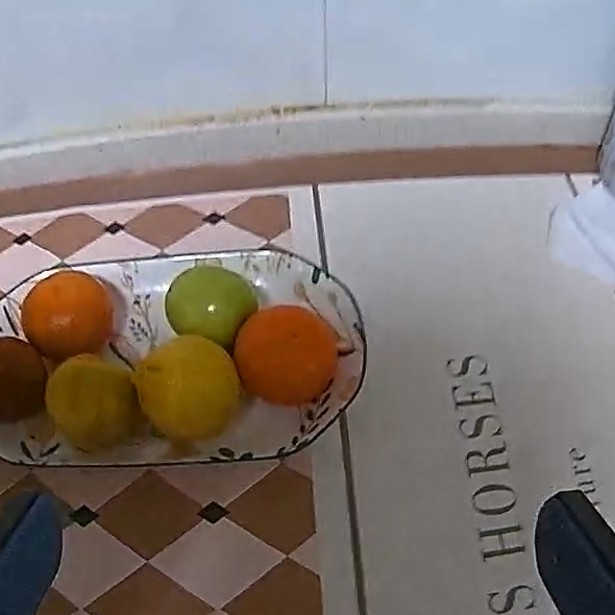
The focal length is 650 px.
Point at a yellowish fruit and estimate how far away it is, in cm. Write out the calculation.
Position in the image: (187, 380)
Endpoints: (166, 342), (213, 437)
Apparent size = √((213 - 166)² + (437 - 342)²) = 106 px
True size ≈ 5.9 cm
Distance = focal length × true size / apparent size = 650 × 5.9 / 106 = 36.2 cm
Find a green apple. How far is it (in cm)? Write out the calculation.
Position in the image: (210, 300)
Endpoints: (168, 289), (248, 316)
Apparent size = √((248 - 168)² + (316 - 289)²) = 84 px
True size ≈ 5.3 cm
Distance = focal length × true size / apparent size = 650 × 5.3 / 84 = 41.0 cm
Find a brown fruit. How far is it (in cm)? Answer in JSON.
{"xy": [7, 370], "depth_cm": 36.2}
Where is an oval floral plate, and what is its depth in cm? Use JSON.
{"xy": [262, 432], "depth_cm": 38.3}
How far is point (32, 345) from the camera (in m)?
0.40
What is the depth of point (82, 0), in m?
0.40
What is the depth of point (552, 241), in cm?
46.8
